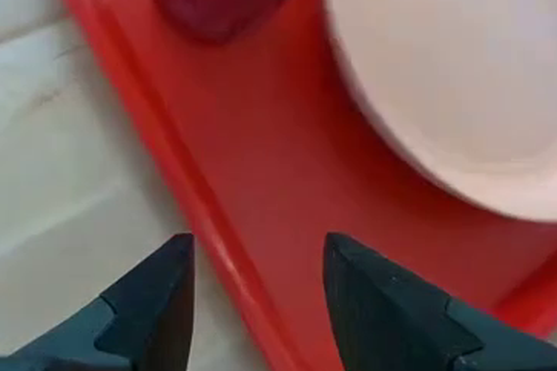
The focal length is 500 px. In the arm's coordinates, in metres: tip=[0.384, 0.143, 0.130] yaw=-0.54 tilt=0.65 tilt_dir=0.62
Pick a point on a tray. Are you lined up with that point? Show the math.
Tray: pixel (283, 174)
Where the gripper would land if it went straight down: (160, 277)
Error right in the image: about 0.064 m
Error up in the image: about 0.053 m
Image right, in the arm's axes = (cos(yaw), sin(yaw)) = (cos(-0.54), sin(-0.54)) = (0.858, -0.514)
Image up, in the arm's axes = (-sin(yaw), cos(yaw)) = (0.514, 0.858)
Move = error right * image right + error up * image up = 0.064 * (0.858, -0.514) + 0.053 * (0.514, 0.858) = (0.082, 0.013) m
Goal = tip + move = (0.384, 0.143) + (0.082, 0.013) = (0.466, 0.156) m
Distance to move = sqrt(0.082^2 + 0.013^2) = 0.083 m
Lined up (within 0.02 m)? 0.083 >= 0.02, so no
